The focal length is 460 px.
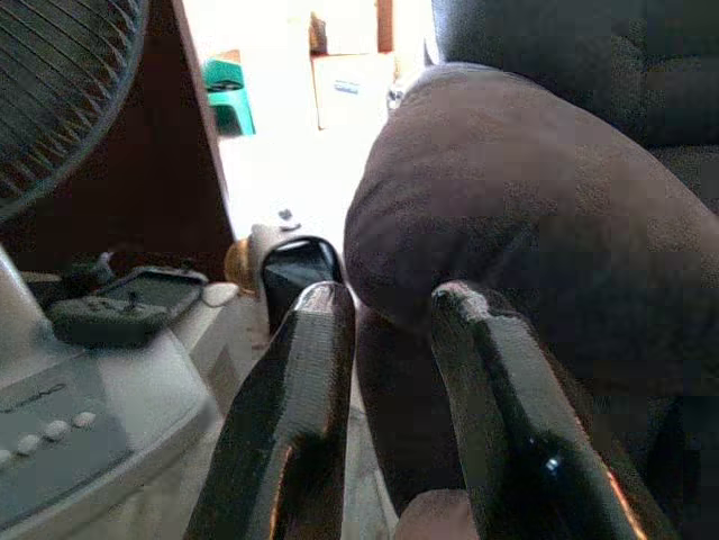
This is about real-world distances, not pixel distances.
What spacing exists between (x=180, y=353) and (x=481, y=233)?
0.339m

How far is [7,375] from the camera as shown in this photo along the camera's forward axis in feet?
1.338

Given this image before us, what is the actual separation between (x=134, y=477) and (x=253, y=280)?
0.672 m

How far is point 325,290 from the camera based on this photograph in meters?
0.092

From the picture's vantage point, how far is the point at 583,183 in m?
0.248

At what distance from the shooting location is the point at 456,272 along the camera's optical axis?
0.241m

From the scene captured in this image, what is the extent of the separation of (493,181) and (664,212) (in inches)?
3.80

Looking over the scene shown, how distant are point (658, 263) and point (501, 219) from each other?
0.084 meters

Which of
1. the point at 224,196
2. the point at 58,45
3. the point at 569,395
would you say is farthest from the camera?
the point at 224,196

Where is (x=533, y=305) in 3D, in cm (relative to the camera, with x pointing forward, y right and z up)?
(23.7, 8.9, -2.0)

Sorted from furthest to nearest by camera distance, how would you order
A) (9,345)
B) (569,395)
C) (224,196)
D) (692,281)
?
(224,196) → (9,345) → (692,281) → (569,395)

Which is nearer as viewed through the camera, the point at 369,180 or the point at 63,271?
the point at 369,180

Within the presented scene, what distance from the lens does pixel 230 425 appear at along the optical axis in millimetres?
63

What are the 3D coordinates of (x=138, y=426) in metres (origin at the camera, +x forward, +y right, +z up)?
(0.370, -0.182, -0.131)

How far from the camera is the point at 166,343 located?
45.8 centimetres

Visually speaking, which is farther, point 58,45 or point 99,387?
point 99,387

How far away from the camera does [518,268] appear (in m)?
0.233

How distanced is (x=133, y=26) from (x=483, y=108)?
258mm

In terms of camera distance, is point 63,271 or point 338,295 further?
point 63,271

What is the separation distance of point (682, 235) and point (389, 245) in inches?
6.22

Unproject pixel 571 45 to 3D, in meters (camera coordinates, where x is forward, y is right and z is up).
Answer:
(0.655, 0.304, 0.320)

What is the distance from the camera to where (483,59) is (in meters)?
0.691

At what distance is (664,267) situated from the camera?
0.233m
